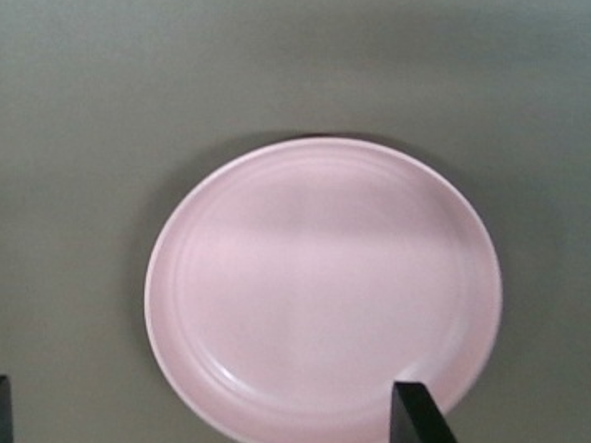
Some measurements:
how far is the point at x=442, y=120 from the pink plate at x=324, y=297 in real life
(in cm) 12 cm.
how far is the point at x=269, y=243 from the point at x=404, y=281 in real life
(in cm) 8 cm.
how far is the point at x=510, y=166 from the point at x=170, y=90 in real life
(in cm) 19 cm.
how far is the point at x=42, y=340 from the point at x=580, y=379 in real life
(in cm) 33 cm.
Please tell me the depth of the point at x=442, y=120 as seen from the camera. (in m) 0.36 m.
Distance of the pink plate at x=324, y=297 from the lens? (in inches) 15 in.
